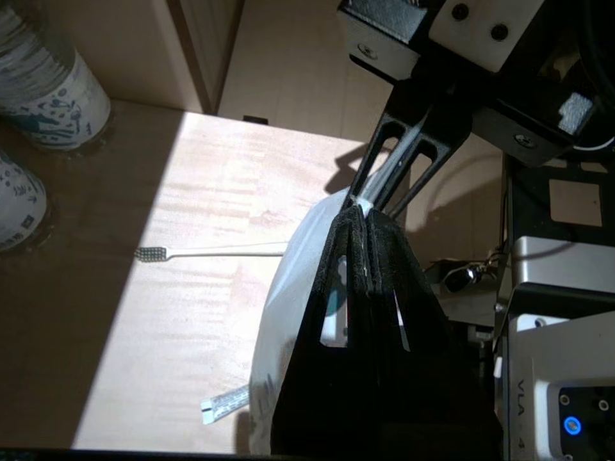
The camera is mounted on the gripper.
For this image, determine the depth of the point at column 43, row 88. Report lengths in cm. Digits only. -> 27.9
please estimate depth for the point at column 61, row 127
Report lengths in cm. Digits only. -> 30.8
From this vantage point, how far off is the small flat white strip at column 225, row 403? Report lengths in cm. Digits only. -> 28.2
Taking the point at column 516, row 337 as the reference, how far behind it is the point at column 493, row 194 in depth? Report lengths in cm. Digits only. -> 78.0
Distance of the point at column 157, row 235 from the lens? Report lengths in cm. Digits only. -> 33.0
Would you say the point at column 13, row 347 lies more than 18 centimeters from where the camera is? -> Yep
